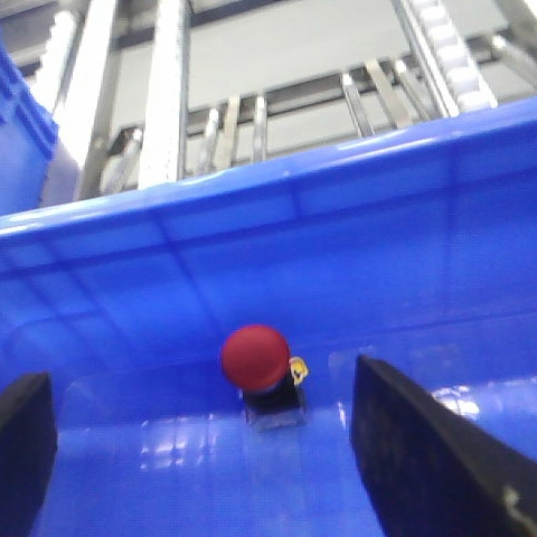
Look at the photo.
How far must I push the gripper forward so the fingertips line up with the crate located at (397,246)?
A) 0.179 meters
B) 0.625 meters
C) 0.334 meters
A
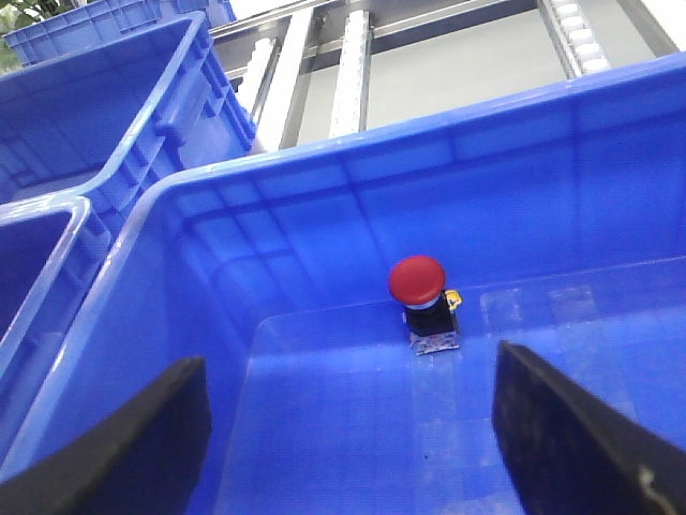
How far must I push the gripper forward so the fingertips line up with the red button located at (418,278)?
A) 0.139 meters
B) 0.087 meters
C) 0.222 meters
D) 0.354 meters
C
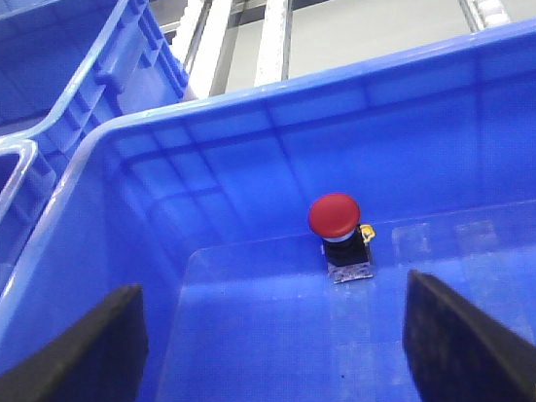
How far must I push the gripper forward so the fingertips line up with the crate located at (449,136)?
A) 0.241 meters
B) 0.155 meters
A
